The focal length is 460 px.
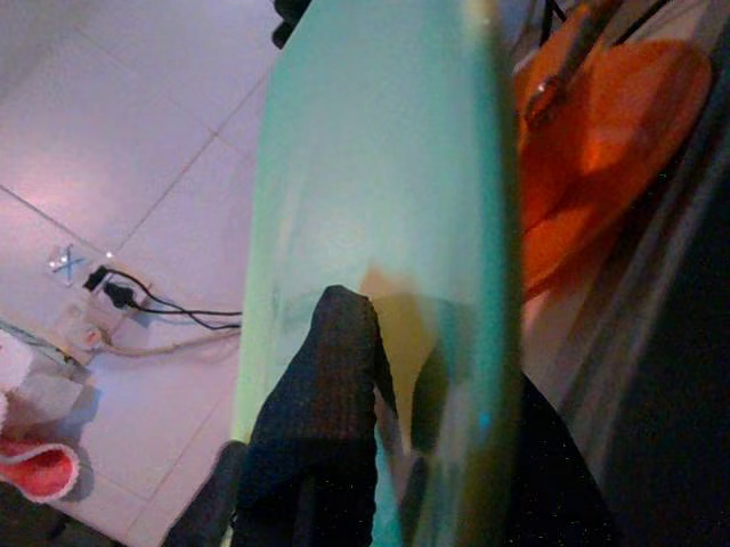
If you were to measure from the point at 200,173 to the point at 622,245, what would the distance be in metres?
0.709

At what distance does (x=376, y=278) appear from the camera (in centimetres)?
11.4

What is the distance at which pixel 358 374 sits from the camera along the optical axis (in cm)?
6.8

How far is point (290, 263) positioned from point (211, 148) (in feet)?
2.231

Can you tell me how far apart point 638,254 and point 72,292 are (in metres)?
0.731

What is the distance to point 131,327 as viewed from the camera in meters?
0.693

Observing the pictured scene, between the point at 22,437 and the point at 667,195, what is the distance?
0.746m

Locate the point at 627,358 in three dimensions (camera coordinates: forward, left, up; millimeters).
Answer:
(179, -106, -34)

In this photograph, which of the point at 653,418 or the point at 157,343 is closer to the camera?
the point at 653,418

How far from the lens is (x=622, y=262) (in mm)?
211

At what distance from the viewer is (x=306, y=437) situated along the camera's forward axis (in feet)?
0.198

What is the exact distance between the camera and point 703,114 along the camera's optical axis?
0.218 meters

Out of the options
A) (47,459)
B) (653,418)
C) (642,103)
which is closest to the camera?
(653,418)

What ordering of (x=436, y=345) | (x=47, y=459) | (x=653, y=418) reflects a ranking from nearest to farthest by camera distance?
1. (x=436, y=345)
2. (x=653, y=418)
3. (x=47, y=459)

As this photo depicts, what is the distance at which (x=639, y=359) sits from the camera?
7.02 inches

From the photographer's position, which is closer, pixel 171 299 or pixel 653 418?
pixel 653 418

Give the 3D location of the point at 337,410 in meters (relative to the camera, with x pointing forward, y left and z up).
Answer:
(0.063, 0.003, -0.019)

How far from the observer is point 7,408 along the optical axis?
57.2 cm

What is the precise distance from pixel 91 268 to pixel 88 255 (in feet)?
0.085

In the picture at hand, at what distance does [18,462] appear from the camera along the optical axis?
1.923 feet

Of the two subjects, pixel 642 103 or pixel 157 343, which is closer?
pixel 642 103

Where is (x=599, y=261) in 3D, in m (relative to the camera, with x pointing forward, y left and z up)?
(0.224, -0.119, 0.006)

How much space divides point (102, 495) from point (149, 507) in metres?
0.070
